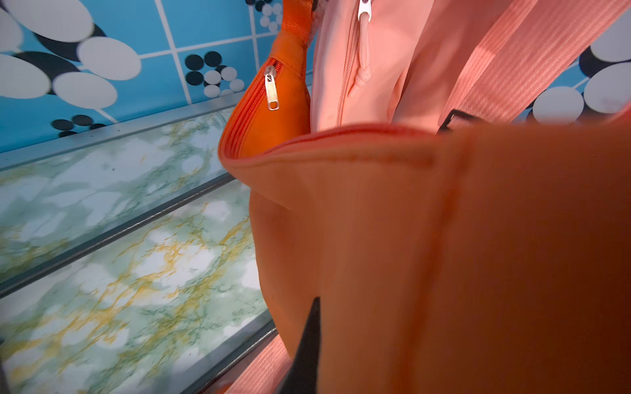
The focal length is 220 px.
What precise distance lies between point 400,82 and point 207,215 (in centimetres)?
29.0

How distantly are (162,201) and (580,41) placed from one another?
0.42 m

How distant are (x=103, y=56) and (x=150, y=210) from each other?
181mm

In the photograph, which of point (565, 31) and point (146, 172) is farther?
point (146, 172)

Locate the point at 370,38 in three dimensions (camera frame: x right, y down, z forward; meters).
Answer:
(0.035, -0.109, 0.175)

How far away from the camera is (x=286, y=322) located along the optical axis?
133mm

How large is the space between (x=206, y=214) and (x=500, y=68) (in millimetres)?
344

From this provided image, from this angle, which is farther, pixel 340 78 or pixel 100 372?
pixel 100 372

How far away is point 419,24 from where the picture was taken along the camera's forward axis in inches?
7.38

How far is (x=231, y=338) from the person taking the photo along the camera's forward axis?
260 millimetres

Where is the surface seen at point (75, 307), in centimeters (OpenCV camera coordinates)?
(-27.0, 12.4, 23.9)

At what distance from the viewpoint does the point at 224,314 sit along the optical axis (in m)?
0.27

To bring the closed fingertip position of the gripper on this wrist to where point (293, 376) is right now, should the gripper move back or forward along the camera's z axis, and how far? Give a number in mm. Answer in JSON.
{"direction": "back", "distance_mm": 37}

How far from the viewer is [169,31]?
27.5 cm

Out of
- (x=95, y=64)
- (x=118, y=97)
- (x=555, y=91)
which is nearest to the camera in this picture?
(x=95, y=64)

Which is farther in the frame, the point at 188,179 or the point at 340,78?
the point at 188,179

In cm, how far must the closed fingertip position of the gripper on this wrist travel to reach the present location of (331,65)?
15.5

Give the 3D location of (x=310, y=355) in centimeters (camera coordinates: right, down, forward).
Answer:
(-0.4, 4.7, 6.5)

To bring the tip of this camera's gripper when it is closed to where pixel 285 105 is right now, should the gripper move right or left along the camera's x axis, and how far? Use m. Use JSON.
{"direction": "left", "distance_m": 0.038}

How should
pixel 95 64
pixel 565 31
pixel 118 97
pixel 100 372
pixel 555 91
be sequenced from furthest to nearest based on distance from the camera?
1. pixel 555 91
2. pixel 118 97
3. pixel 95 64
4. pixel 100 372
5. pixel 565 31

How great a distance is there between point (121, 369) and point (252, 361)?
0.13 m

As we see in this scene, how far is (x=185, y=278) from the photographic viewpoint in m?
0.27

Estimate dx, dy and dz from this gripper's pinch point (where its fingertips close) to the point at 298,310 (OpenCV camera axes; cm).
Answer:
(-1.5, 1.5, 2.8)

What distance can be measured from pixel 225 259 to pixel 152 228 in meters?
0.10

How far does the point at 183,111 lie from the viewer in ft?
1.14

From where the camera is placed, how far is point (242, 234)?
0.30 meters

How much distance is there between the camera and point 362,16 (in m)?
0.16
